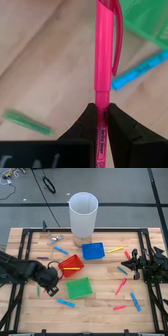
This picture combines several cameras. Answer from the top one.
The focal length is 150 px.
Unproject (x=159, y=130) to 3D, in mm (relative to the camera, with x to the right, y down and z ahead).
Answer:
(159, 98, 308)

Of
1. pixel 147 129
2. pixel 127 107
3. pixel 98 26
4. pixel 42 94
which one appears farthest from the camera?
pixel 127 107

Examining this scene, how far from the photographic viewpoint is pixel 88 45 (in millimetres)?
238

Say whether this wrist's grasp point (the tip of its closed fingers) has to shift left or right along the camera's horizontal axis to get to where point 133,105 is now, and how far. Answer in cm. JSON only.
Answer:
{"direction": "right", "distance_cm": 8.0}

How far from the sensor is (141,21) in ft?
0.79

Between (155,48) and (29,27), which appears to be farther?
(155,48)

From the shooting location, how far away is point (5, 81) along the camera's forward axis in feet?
0.75

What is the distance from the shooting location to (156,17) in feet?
0.78

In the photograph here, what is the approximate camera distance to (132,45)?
250 millimetres

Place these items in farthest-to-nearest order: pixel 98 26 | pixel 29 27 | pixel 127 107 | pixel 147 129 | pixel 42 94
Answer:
pixel 127 107 → pixel 42 94 → pixel 29 27 → pixel 98 26 → pixel 147 129

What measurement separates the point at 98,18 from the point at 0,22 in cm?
17.5

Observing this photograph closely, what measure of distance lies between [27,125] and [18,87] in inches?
2.58

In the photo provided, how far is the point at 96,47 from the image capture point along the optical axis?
0.10 metres

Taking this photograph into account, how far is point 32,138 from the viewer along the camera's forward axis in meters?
0.26

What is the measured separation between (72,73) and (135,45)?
115mm

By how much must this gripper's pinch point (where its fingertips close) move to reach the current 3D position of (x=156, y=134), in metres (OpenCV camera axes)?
(0.017, 0.001, -0.046)

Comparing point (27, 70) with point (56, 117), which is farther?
point (56, 117)

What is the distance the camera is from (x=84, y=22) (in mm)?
228

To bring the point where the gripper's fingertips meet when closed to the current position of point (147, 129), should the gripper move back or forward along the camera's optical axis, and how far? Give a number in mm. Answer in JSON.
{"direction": "back", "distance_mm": 41}

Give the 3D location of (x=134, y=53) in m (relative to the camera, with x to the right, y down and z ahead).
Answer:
(0.086, -0.051, 0.254)

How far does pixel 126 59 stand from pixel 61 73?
4.37 inches

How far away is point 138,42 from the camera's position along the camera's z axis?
251 millimetres

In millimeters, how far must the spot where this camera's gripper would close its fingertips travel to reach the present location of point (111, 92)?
160

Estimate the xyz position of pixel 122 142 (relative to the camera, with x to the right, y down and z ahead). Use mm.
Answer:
(17, 27, 67)

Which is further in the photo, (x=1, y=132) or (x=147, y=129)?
(x=1, y=132)

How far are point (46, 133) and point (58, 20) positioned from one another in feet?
0.60

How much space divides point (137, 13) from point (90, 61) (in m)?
0.11
